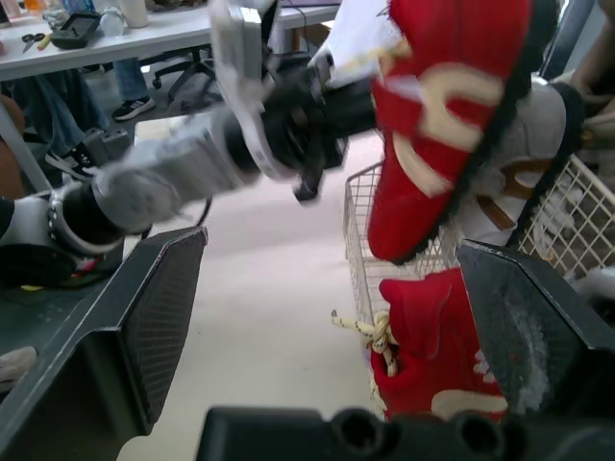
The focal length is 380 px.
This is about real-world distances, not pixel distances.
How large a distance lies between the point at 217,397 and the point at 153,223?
15.0 centimetres

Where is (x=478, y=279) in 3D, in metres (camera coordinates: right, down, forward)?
(0.042, 0.012, 0.092)

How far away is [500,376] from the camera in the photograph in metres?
0.081

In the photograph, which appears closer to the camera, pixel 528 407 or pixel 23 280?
pixel 528 407

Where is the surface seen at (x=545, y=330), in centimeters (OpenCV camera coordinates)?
(4.3, 1.8, 6.7)

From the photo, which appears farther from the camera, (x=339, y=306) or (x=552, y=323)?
(x=339, y=306)

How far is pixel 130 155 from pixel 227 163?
0.257 ft

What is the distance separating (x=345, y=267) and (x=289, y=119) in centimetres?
20.7

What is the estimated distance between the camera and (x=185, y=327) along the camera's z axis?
8.8 centimetres

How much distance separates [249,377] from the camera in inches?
12.29

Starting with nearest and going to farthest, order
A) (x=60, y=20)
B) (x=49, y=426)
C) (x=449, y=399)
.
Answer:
1. (x=49, y=426)
2. (x=449, y=399)
3. (x=60, y=20)

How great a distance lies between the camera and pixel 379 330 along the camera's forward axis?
0.201 m

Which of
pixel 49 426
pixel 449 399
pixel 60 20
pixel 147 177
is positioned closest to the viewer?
pixel 49 426

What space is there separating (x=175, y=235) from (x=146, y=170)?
0.660ft

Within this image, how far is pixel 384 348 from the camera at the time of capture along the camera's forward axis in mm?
203

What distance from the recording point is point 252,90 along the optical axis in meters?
0.216

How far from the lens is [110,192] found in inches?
10.79

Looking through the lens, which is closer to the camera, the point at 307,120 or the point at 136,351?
the point at 136,351

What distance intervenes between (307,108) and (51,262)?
0.776 feet

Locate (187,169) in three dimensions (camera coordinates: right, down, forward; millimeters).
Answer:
(-85, -43, 264)

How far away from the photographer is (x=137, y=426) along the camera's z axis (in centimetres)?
6.7

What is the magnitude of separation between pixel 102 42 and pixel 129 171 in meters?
0.985

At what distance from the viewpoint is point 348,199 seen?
35.7 centimetres
